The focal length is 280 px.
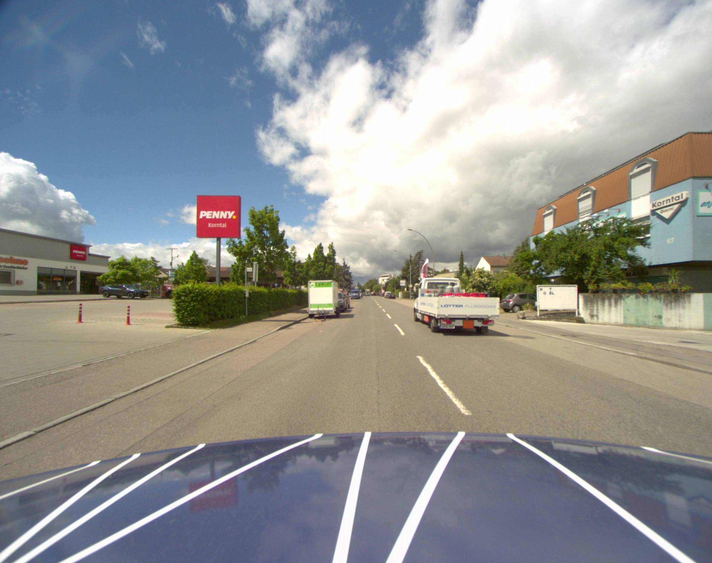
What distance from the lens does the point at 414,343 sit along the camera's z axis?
29.1 feet

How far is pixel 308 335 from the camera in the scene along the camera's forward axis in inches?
439

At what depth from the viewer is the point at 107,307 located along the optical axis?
19.7 m

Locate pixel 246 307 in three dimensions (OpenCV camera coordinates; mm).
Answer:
(-5906, 1455, 15174)

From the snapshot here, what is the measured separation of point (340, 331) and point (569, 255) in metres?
15.8

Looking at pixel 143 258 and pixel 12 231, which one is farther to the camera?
pixel 143 258

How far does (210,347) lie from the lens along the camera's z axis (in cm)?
873

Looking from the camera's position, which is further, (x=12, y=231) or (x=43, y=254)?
(x=43, y=254)

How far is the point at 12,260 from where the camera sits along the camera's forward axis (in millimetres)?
30111

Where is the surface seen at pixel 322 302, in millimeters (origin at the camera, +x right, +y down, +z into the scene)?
(-2012, 1267, 16652)

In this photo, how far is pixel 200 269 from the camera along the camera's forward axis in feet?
138

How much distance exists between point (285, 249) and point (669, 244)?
984 inches

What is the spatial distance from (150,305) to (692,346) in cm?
3008

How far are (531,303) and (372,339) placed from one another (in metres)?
15.6

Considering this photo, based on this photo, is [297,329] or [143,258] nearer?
[297,329]

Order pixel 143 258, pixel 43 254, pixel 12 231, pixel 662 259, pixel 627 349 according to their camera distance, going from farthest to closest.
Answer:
pixel 143 258, pixel 43 254, pixel 12 231, pixel 662 259, pixel 627 349

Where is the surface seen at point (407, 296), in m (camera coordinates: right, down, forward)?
(12.74, 3.70, 67.29)

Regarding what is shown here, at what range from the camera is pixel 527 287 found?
26.6 meters

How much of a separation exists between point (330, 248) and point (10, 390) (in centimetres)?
4703

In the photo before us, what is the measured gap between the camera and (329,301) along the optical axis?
16668 mm

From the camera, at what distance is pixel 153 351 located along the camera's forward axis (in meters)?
7.94

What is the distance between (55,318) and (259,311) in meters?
8.80

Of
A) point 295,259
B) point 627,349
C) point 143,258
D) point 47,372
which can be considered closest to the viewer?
point 47,372
